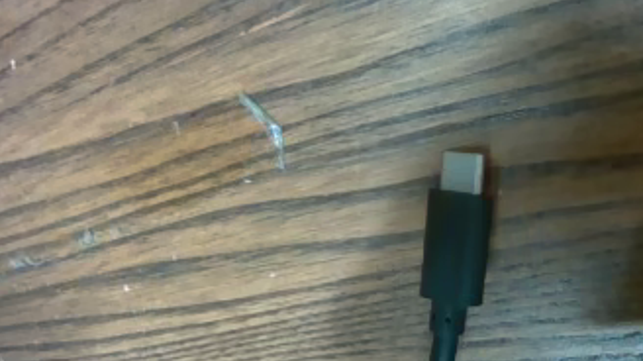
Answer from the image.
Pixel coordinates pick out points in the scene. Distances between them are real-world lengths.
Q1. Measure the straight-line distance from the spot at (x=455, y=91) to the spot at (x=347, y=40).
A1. ~2.2cm

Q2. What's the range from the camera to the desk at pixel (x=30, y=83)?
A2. ~15.6cm

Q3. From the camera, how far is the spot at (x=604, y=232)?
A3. ~10.5cm

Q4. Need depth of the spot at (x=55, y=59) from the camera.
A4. ~15.1cm

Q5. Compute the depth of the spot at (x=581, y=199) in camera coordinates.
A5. ~10.6cm

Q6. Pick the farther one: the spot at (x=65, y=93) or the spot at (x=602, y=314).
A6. the spot at (x=65, y=93)

